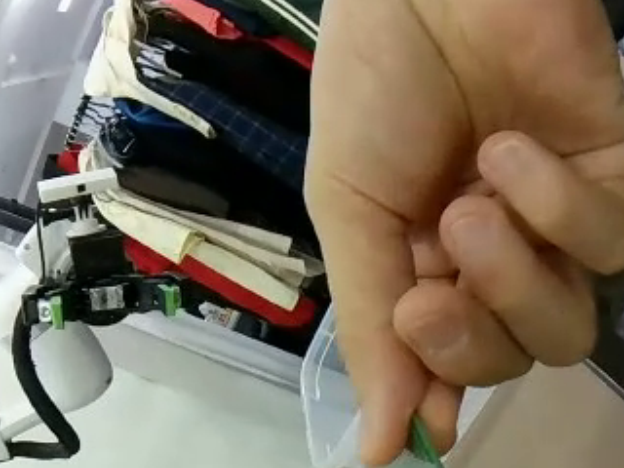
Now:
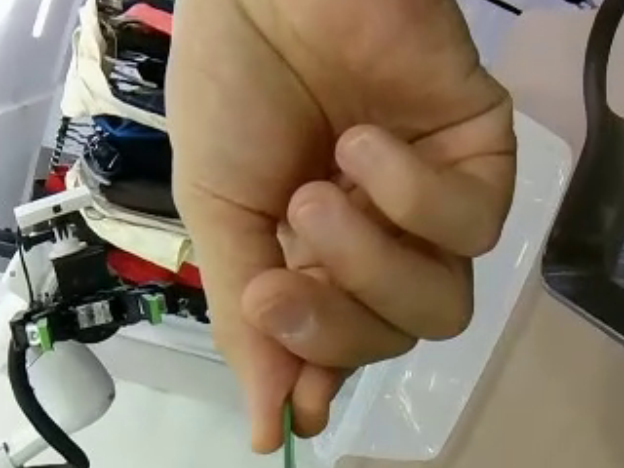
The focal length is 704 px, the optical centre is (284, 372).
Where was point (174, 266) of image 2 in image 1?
[176, 257]
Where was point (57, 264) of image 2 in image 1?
[73, 243]
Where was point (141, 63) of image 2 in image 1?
[169, 51]
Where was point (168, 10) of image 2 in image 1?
[204, 2]
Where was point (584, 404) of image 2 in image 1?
[591, 444]
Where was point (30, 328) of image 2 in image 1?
[42, 304]
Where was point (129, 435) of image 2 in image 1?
[115, 421]
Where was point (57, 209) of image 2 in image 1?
[81, 188]
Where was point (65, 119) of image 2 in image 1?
[85, 98]
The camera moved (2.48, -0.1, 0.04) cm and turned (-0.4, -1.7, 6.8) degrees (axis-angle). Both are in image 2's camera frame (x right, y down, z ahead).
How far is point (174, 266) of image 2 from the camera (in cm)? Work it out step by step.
Same point in image 1: (176, 257)
Lens distortion: small
Corrected for the turn = (176, 257) rotated by (0.4, 1.7, -6.8) degrees = (184, 265)
Disparity in x = 184 - 174 = 10 px
Pixels from centre = 184 - 284 = -100 px
Depth = (focal length × move right - pixels from centre × move ahead) / disparity = (704 × 2.48 - (-100) × 0.04) / 10 = (1745.92 - (-4)) / 10 = 1749.92 / 10 = 175.0 cm
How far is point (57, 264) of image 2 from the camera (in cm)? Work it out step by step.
Same point in image 1: (73, 243)
Lens distortion: too large to triangulate
Depth by eye ≈ 63.7 cm
